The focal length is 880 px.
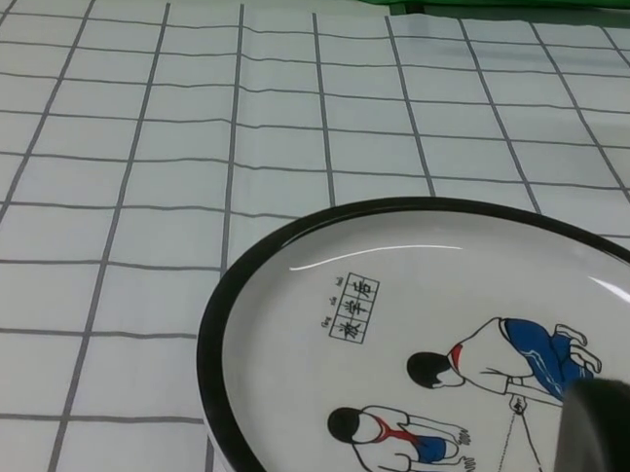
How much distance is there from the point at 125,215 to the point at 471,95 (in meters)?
0.22

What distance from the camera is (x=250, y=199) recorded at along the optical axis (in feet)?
1.28

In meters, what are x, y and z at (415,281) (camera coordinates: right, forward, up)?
(0.039, 0.342, -0.018)

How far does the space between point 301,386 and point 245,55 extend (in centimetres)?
26.8

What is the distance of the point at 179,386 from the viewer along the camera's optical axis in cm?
29.6

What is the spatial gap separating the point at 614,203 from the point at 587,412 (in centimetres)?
33.0

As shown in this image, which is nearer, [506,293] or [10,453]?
[10,453]

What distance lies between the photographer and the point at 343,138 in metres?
0.44

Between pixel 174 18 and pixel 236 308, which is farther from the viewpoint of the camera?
pixel 174 18

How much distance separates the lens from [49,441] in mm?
273

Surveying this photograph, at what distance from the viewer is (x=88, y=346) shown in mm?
306

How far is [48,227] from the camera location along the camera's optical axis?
0.36 meters

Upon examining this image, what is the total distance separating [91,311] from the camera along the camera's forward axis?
1.054 ft

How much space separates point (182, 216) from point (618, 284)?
0.18 m

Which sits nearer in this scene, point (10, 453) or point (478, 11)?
point (10, 453)

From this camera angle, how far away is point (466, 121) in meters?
0.47

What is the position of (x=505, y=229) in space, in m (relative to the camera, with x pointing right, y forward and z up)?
(0.077, 0.357, 0.003)

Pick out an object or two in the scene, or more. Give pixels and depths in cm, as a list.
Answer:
- cartoon plate (350, 365): 30.3 cm
